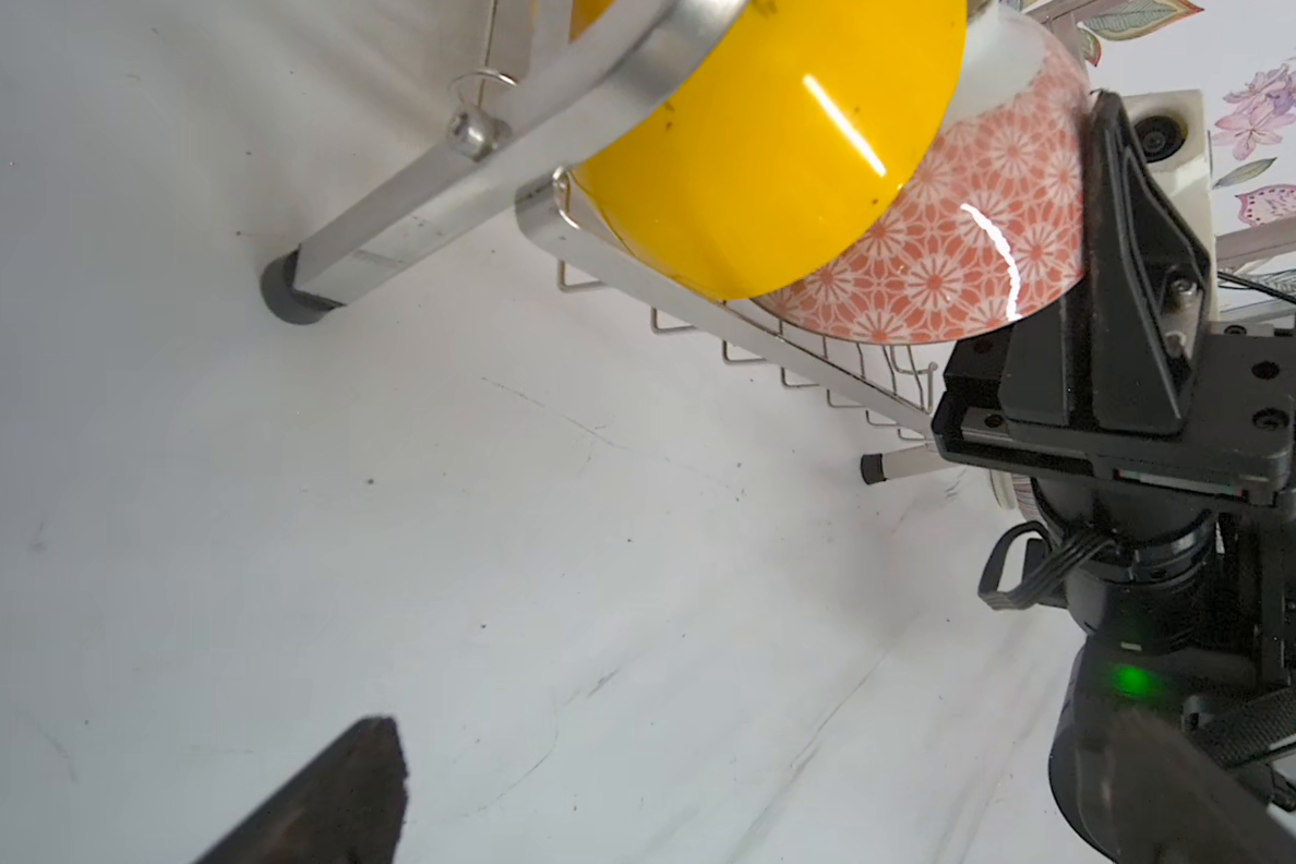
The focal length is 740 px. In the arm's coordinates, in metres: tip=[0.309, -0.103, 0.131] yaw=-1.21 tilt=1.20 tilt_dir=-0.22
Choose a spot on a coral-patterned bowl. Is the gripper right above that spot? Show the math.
Coral-patterned bowl: pixel (958, 218)
Spot straight below the gripper: (283, 747)
Gap right in the image ≈ 0.061 m
Gap up in the image ≈ 0.105 m
Image right, in the arm's axes = (cos(yaw), sin(yaw)) = (cos(-1.21), sin(-1.21)) = (0.353, -0.936)
Image up, in the arm's axes = (-sin(yaw), cos(yaw)) = (0.936, 0.353)
Move = gap right × image right + gap up × image up = 0.061 × (0.353, -0.936) + 0.105 × (0.936, 0.353) = (0.120, -0.020) m
Goal = tip + move = (0.309, -0.103) + (0.120, -0.020) = (0.429, -0.123) m
Distance to move = √(0.120² + (-0.020)²) = 0.122 m
Lined up (within 0.02 m)? 0.122 ≥ 0.02, so no
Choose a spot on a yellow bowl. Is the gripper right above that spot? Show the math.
Yellow bowl: pixel (776, 82)
Spot straight below the gripper: (283, 747)
Gap right in the image ≈ 0.008 m
Gap up in the image ≈ 0.112 m
Image right, in the arm's axes = (cos(yaw), sin(yaw)) = (cos(-1.21), sin(-1.21)) = (0.353, -0.936)
Image up, in the arm's axes = (-sin(yaw), cos(yaw)) = (0.936, 0.353)
Move = gap right × image right + gap up × image up = 0.008 × (0.353, -0.936) + 0.112 × (0.936, 0.353) = (0.108, 0.032) m
Goal = tip + move = (0.309, -0.103) + (0.108, 0.032) = (0.417, -0.071) m
Distance to move = √(0.108² + 0.032²) = 0.113 m
Lined up (within 0.02 m)? 0.113 ≥ 0.02, so no
